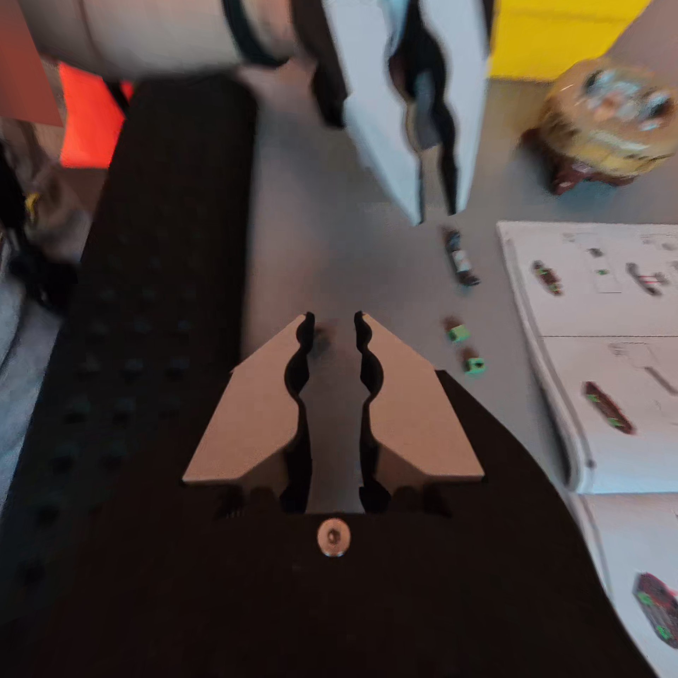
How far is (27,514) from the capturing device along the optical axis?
0.128 metres

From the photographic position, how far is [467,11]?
126 mm

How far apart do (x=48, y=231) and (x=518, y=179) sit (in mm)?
351

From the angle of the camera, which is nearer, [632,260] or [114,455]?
[114,455]

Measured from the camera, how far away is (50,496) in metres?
0.131

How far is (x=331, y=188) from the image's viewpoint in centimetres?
23.2

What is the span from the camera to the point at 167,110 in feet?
0.735

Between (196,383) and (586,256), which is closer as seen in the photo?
(196,383)

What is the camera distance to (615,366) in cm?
18.5

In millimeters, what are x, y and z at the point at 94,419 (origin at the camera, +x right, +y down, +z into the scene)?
(-123, 40, 143)

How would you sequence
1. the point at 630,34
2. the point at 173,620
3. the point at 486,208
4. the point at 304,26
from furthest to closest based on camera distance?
the point at 630,34
the point at 486,208
the point at 304,26
the point at 173,620

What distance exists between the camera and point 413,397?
8.4 centimetres

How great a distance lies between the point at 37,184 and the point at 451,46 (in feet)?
0.847

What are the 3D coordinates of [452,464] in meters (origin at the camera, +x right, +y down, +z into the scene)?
(0.026, 0.029, 0.066)

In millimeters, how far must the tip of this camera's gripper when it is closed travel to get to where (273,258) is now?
83

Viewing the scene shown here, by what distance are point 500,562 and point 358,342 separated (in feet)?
0.304

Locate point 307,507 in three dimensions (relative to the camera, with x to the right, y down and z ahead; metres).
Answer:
(-0.017, 0.091, 0.153)

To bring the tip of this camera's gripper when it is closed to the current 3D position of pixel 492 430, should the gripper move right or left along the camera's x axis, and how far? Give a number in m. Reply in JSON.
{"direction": "right", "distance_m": 0.042}

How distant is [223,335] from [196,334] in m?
0.014

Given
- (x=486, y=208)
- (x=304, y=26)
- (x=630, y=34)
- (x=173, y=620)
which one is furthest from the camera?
(x=630, y=34)

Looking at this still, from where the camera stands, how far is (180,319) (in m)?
0.164

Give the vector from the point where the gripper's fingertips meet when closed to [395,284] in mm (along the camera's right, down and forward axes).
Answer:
(42, -26, 51)

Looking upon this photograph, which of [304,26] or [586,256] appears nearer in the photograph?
[304,26]

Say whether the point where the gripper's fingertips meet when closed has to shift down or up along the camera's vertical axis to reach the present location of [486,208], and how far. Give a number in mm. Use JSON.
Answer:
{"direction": "up", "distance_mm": 94}

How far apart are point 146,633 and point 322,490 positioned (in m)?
0.125

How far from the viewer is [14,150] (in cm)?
17.8

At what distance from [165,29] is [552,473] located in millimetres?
413
